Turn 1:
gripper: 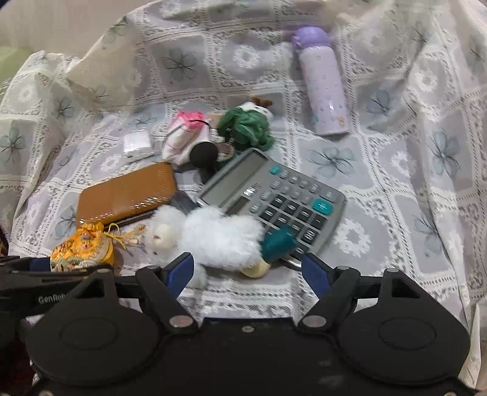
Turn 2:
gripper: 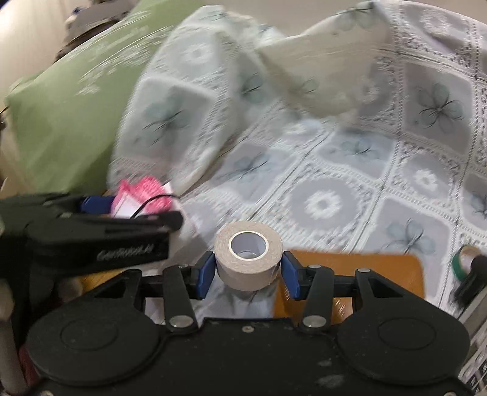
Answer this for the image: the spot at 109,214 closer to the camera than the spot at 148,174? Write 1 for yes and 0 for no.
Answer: 1
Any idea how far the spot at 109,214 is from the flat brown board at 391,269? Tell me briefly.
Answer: 281 millimeters or so.
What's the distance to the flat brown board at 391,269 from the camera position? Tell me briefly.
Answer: Roughly 183 millimeters.
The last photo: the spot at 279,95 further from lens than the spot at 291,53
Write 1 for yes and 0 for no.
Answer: 1
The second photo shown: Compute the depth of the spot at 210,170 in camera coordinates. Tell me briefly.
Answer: 341 millimeters from the camera.
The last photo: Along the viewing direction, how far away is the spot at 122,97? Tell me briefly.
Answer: 248 millimeters.
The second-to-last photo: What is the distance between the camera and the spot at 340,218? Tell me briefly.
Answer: Somewhere near 241 millimeters.
